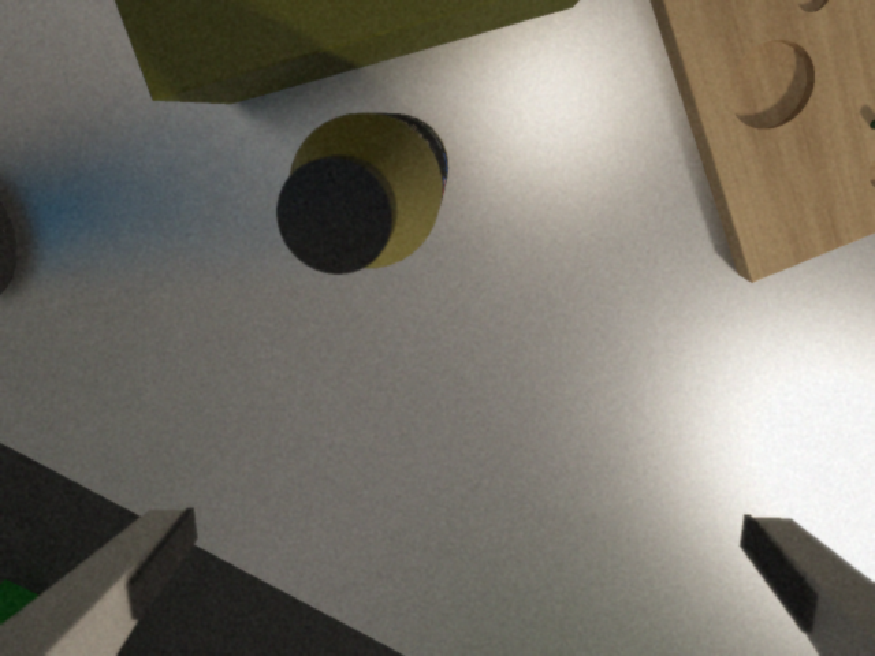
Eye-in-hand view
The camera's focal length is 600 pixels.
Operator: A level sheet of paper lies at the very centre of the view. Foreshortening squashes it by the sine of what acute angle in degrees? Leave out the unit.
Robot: 70
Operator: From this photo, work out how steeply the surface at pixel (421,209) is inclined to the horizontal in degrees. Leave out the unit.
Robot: 69
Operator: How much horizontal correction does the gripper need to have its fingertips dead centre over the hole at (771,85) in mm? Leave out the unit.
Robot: 162
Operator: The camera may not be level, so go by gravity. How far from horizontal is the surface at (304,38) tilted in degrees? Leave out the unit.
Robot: 0
